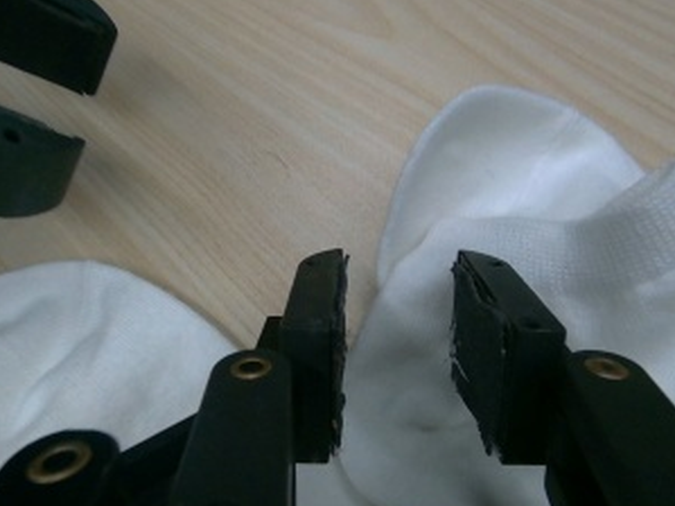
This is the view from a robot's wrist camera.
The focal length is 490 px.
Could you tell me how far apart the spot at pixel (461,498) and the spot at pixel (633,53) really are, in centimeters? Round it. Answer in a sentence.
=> The Euclidean distance from the spot at pixel (461,498) to the spot at pixel (633,53) measures 14 cm.
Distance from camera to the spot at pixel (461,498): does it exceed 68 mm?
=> yep
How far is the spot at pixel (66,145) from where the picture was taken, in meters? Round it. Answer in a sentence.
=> In camera coordinates, the spot at pixel (66,145) has a depth of 0.10 m.
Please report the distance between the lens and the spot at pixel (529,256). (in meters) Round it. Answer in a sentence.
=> The range from the camera to the spot at pixel (529,256) is 0.09 m.
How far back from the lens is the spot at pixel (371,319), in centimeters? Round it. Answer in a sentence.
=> From the lens, the spot at pixel (371,319) is about 10 cm away.
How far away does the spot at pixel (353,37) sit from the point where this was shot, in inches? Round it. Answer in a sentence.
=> The spot at pixel (353,37) sits 6 in from the camera.
